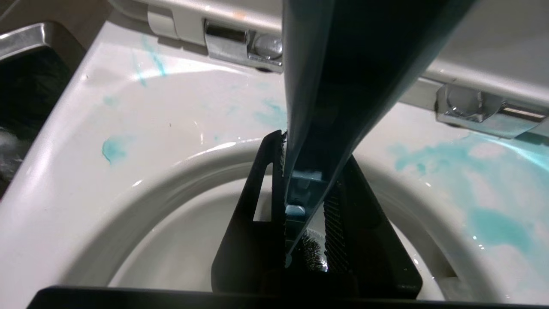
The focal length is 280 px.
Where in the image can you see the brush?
(326, 86)

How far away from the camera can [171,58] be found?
21.0cm

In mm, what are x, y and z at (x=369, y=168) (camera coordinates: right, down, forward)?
(65, 11, 195)

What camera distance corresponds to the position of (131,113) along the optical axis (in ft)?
0.637

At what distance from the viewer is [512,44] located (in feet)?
0.490

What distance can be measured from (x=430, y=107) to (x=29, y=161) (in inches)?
10.90

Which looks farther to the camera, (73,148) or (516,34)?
(73,148)

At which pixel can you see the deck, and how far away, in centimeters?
[485,214], 18.3 centimeters

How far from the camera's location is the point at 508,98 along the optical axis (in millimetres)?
176

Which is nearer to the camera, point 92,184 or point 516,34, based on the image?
point 516,34

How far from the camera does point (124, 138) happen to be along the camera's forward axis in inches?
7.39

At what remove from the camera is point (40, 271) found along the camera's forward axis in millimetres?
158

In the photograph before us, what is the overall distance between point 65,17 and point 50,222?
508mm

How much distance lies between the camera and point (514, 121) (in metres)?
0.190

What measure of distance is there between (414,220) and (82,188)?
0.229 m

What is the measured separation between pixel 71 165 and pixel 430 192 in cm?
23.8

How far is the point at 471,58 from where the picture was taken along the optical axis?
161mm

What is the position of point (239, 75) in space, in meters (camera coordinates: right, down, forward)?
(-0.028, -0.058, 0.210)

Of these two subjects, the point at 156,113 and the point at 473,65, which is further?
the point at 156,113
